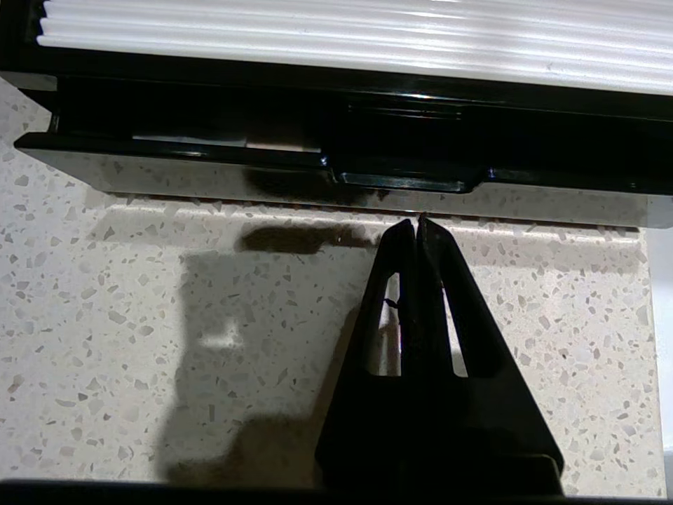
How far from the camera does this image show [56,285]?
0.590 feet

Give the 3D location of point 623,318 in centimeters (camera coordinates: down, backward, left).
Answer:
(2.7, -17.2, -11.6)

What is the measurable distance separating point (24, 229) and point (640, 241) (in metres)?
0.24

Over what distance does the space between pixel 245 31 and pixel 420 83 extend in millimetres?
48

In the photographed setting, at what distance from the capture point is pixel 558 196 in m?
0.14

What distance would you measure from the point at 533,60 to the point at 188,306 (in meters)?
0.14

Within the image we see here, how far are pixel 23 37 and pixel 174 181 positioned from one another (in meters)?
0.05

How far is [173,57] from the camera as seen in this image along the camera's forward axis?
12.0 cm

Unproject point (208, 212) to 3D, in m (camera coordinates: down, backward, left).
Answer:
(-0.016, -0.184, 0.050)

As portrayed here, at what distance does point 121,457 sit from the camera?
0.554 feet

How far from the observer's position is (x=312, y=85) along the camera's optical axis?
11.8 centimetres

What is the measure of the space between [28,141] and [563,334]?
188mm

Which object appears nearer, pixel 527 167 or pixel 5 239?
pixel 527 167

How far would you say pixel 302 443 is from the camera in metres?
0.17

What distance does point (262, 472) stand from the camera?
0.17 meters

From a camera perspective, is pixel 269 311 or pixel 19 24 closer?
pixel 19 24

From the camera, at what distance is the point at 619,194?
0.416 ft

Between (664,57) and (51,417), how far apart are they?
0.23 m

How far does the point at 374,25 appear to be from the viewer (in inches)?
4.78

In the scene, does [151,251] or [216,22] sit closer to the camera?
[216,22]

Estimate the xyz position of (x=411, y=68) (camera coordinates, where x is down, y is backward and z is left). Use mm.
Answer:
(-48, -118, -20)
